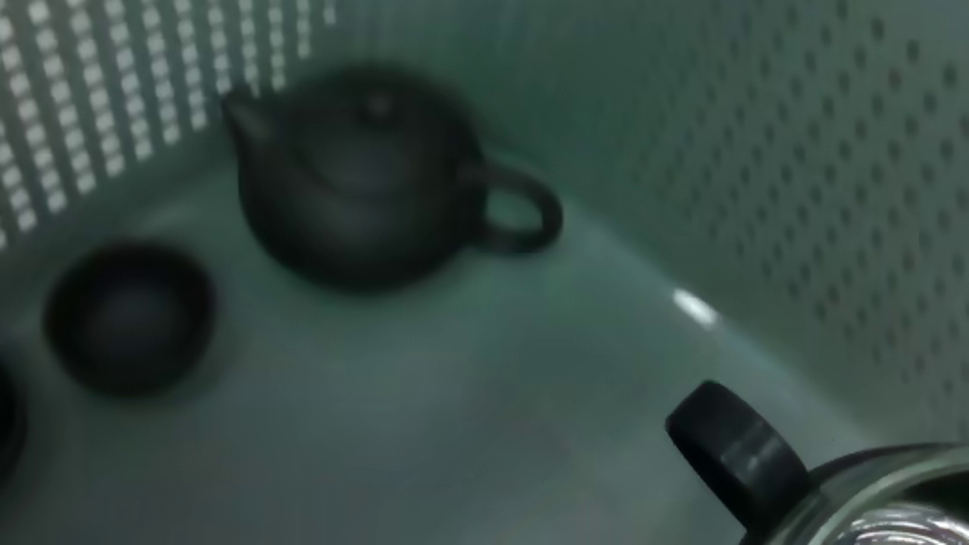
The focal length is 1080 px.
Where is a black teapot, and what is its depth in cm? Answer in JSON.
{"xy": [366, 178], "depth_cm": 33.9}
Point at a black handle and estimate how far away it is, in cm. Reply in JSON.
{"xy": [503, 241], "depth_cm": 37.1}
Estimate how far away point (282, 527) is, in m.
0.307
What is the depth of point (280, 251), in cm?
34.3
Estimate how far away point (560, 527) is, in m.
0.317
